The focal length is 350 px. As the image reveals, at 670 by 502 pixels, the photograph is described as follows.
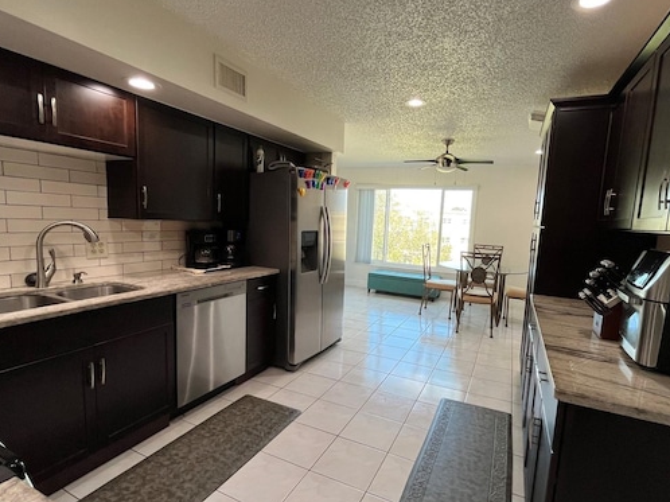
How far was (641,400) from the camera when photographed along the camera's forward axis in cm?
97

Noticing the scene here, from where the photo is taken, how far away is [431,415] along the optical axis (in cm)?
250

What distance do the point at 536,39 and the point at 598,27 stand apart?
0.29 m

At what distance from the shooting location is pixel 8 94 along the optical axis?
1738 millimetres

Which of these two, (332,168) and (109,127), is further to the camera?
(332,168)

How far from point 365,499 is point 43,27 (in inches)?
101

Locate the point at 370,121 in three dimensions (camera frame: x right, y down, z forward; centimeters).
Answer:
(39, -135, 375)

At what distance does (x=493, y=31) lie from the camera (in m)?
1.92

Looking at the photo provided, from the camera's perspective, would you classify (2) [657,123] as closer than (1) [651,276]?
No

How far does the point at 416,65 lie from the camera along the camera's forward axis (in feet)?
7.77

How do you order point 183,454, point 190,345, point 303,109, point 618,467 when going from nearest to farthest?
1. point 618,467
2. point 183,454
3. point 190,345
4. point 303,109

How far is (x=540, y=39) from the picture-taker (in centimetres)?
196

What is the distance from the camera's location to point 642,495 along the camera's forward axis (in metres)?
0.96

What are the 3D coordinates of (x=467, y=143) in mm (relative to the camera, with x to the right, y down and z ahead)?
(1740, -1391, 4546)

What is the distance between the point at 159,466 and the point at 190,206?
1703 mm

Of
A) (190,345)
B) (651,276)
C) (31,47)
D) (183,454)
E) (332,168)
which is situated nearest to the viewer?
(651,276)

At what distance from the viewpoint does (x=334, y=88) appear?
2882 millimetres

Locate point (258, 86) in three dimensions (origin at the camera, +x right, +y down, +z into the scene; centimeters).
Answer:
(-54, -119, 265)

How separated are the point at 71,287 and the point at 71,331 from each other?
565 mm

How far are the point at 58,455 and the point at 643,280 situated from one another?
2689 mm

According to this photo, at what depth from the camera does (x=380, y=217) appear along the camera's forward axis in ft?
23.0

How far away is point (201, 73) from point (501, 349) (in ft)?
12.5

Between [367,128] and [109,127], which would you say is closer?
[109,127]
